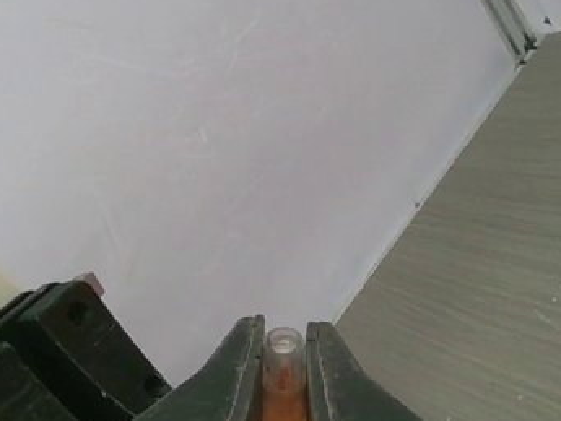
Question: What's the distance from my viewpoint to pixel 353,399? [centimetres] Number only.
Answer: 9.4

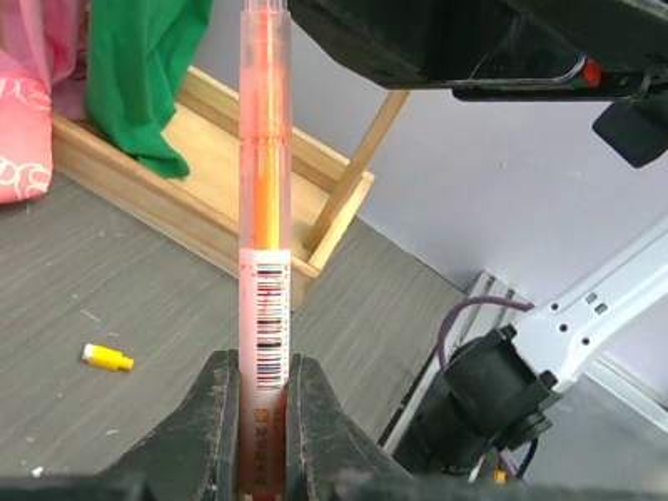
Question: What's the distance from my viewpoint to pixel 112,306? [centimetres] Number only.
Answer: 56.7

